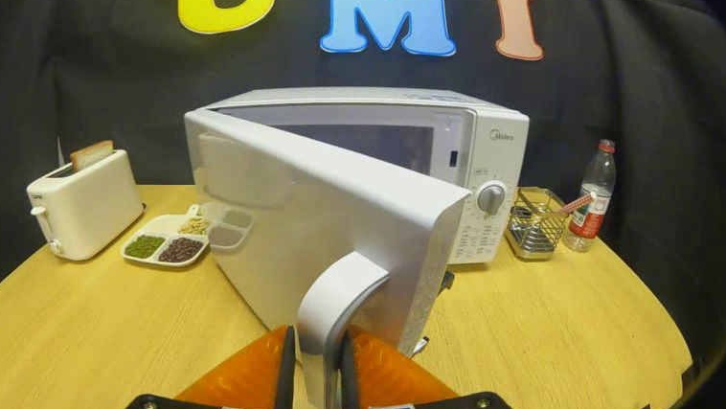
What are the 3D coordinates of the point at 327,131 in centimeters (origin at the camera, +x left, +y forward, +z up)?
(3.7, 32.9, 9.0)

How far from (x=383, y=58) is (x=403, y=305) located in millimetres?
724

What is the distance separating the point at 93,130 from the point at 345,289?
954 millimetres

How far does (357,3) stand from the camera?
2.021ft

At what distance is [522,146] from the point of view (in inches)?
12.95

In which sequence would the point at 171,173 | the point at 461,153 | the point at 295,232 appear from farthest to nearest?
1. the point at 171,173
2. the point at 461,153
3. the point at 295,232

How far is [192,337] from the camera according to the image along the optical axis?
0.274 m

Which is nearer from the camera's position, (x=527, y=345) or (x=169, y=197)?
(x=527, y=345)

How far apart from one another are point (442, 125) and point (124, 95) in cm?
81.3

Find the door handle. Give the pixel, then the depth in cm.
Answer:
(334,307), 11.9 cm

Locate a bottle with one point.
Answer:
(601, 192)

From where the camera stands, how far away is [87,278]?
1.074 ft

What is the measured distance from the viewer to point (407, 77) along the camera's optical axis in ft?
2.342

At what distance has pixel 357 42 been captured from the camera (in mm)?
665

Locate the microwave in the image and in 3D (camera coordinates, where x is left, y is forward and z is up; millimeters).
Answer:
(422, 154), at (-68, 342, 63)

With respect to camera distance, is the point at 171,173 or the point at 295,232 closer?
the point at 295,232

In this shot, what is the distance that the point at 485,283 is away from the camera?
374mm

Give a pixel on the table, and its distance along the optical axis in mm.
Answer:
(78,346), 213 mm

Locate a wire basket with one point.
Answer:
[535,226]

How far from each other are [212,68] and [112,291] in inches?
24.82

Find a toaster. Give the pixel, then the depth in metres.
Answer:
[85,204], 0.354 metres

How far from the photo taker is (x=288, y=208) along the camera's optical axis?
17.0cm

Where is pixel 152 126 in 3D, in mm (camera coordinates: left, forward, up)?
(549, 674, 242)
